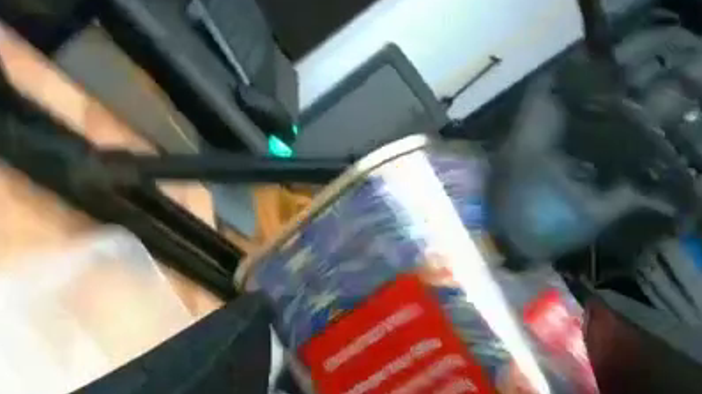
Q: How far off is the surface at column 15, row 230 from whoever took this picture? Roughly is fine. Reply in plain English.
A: It's 39 centimetres away.
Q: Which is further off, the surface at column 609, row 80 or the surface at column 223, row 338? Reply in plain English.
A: Looks like the surface at column 609, row 80.
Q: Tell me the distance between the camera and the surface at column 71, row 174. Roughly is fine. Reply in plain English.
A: About 43 centimetres.
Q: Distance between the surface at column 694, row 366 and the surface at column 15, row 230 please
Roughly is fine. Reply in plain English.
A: About 42 centimetres, straight-line.
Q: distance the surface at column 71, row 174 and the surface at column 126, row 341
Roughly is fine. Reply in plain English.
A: It comes to 13 centimetres.
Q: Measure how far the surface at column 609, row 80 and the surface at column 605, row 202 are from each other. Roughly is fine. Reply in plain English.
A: Roughly 4 centimetres.
